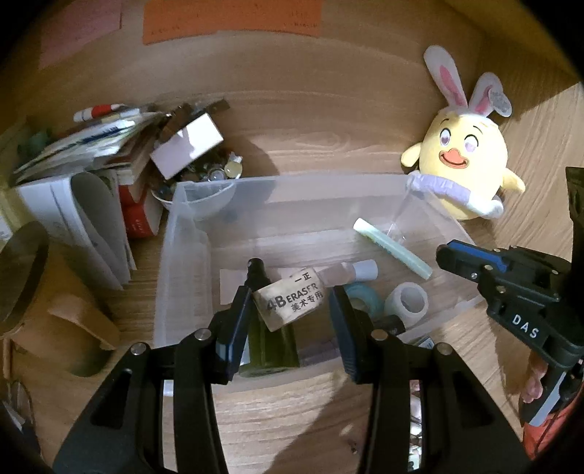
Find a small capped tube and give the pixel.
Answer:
[350, 272]

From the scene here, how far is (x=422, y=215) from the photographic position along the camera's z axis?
23.2 cm

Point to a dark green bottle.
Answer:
(268, 346)

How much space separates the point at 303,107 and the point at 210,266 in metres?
0.226

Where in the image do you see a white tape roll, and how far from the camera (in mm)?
[407, 302], 178 mm

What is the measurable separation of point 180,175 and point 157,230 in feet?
0.230

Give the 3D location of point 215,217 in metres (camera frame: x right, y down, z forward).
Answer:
(-0.074, -0.018, 0.209)

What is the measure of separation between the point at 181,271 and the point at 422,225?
0.249 metres

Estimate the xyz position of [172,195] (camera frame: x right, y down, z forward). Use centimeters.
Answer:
(-12.1, -4.1, 20.2)

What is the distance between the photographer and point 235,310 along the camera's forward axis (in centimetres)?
9.1

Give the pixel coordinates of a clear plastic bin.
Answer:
(190,233)

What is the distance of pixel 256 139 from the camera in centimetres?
27.6

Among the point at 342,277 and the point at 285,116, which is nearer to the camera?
the point at 342,277

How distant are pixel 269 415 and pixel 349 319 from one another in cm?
11.4

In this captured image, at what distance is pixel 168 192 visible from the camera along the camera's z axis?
0.202m

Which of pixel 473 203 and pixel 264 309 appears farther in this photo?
pixel 473 203

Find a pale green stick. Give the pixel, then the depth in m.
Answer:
(392, 248), 0.228 m

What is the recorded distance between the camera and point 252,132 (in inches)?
10.55

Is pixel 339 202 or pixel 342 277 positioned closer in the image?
pixel 342 277

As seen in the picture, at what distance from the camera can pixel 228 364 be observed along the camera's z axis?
0.066m

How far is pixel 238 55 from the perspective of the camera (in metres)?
0.190

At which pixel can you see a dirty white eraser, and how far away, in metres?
(289, 302), 0.120 metres

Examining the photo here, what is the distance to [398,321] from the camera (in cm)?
15.8
